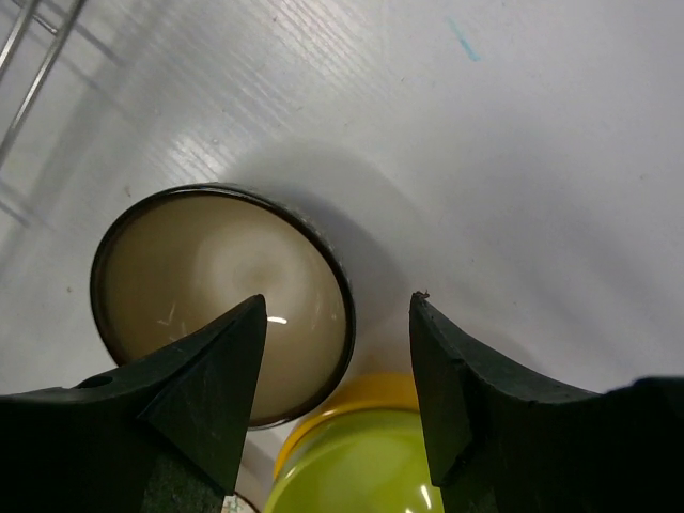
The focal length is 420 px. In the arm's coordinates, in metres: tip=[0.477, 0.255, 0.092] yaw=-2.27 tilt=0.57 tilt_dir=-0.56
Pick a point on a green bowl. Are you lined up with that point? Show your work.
Green bowl: at (361, 462)
Where the gripper would land: (340, 290)
Error right in the picture ≈ 0.006 m
Error up in the picture ≈ -0.098 m
Picture right, in the arm's axes = (cos(yaw), sin(yaw)) = (cos(-2.27), sin(-2.27)) = (-0.644, -0.765)
Picture up, in the arm's axes = (-sin(yaw), cos(yaw)) = (0.765, -0.644)
Move = error right × picture right + error up × picture up = 0.006 × (-0.644, -0.765) + (-0.098) × (0.765, -0.644) = (-0.079, 0.059) m
Goal = tip + move = (0.477, 0.255) + (-0.079, 0.059) = (0.398, 0.314) m
Length of the move = √((-0.079)² + 0.059²) = 0.099 m
Lined up (within 0.02 m)? 0.099 ≥ 0.02, so no
